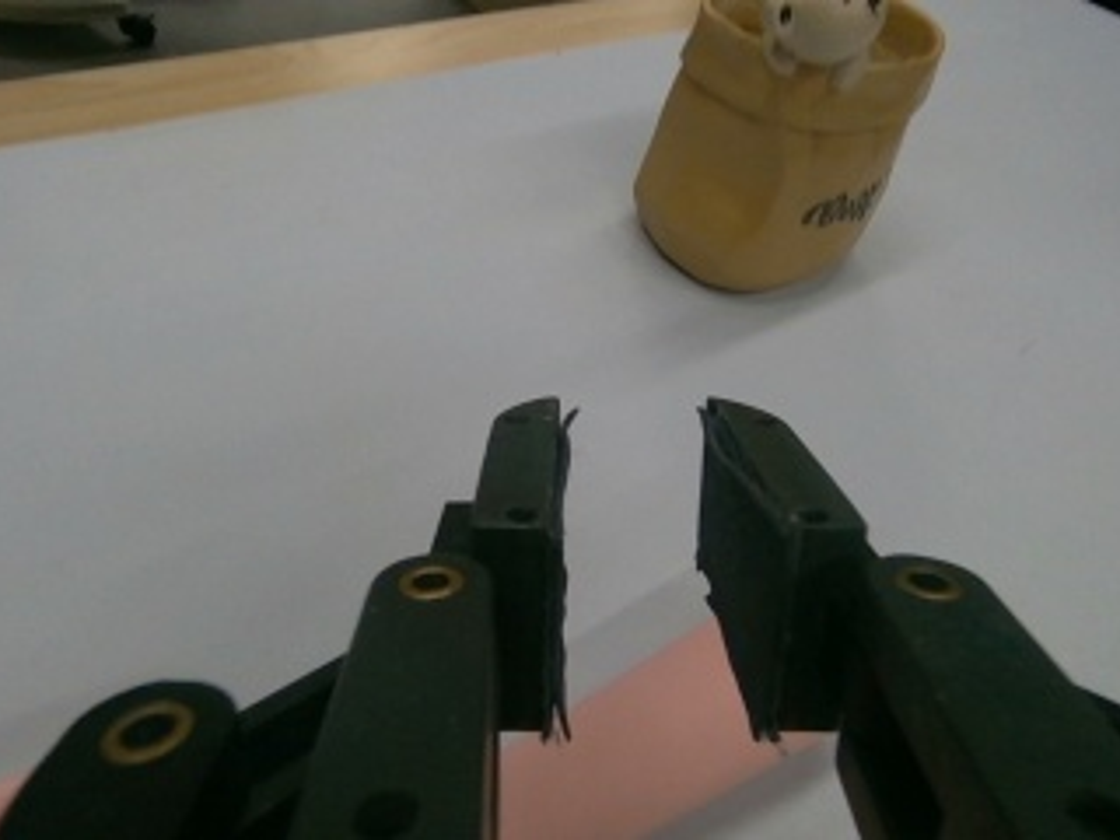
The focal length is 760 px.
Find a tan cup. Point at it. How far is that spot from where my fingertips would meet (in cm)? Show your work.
Where the fingertips would meet: pixel (618, 470), depth ≈ 11.4 cm
Tan cup: pixel (771, 152), depth ≈ 22.1 cm
Forward = object depth − fingertip depth = 22.1 − 11.4 = 10.7 cm
Right of the fingertips ≈ 5.4 cm
Down from the fingertips ≈ -8.6 cm
Total distance = √(forward² + right² + down²) = √(10.7² + 5.4² + (-8.6)²) = 14.8 cm
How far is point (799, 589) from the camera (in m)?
0.075
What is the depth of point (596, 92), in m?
0.347
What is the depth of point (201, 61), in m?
0.363
